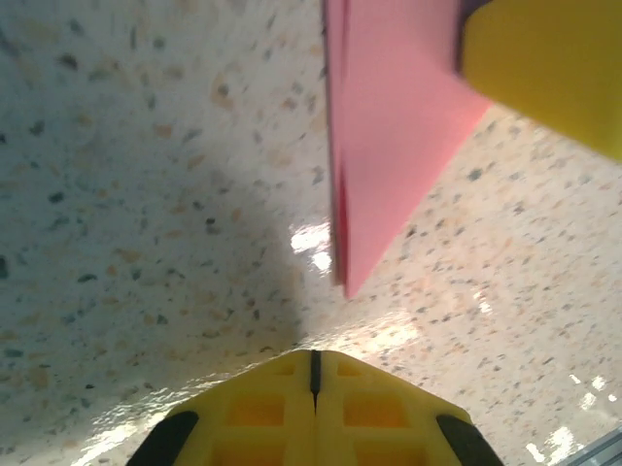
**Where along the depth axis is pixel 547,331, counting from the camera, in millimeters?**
151 mm

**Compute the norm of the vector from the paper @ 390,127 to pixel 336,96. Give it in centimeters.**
1.5 cm

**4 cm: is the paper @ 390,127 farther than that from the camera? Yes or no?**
yes

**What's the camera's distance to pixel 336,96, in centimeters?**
7.5 cm

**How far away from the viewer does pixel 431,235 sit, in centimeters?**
10.2 cm

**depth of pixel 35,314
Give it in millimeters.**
68 mm

